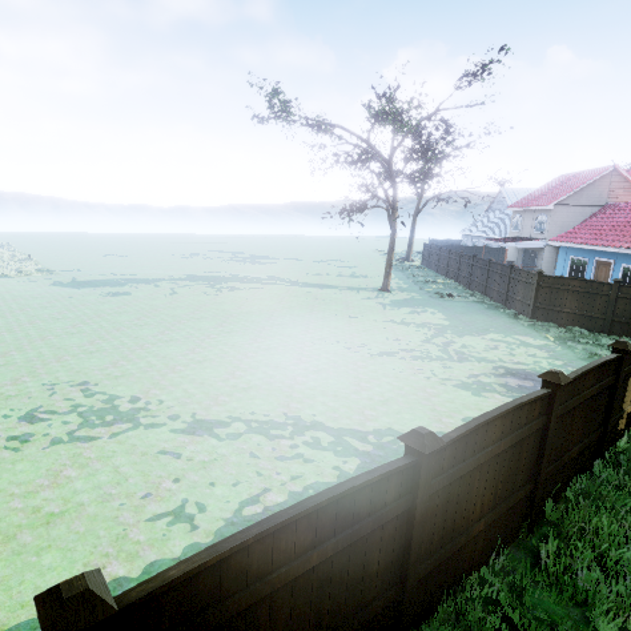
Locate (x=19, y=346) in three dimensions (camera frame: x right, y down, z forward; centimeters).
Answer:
(-969, 102, 1307)

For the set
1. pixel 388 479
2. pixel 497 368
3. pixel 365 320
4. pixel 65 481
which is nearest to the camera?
pixel 388 479

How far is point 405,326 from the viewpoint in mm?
19283

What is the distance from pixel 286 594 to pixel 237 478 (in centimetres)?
433

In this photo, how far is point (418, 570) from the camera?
448 cm

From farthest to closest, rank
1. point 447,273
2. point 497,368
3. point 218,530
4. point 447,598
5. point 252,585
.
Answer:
point 447,273, point 497,368, point 218,530, point 447,598, point 252,585

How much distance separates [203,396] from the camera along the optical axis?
10562 millimetres

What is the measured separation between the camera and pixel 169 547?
5699mm

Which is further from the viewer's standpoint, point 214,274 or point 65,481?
point 214,274

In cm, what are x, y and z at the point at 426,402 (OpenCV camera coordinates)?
(280, 224, 1129)

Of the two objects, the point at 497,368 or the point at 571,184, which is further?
the point at 571,184

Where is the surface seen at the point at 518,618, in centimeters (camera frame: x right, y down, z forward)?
(227, 343, 508)

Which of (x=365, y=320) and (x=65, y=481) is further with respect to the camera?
(x=365, y=320)

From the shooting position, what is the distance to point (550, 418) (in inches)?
246

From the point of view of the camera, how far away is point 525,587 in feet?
18.0

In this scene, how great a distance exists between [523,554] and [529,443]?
1639 millimetres

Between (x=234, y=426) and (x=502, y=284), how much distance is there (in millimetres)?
21128

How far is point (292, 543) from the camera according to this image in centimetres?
318

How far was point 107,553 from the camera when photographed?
5491mm

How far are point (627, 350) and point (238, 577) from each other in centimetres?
817

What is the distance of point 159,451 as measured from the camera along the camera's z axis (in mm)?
7947

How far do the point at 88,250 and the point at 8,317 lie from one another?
3410 cm

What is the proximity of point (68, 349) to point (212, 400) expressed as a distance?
622 centimetres
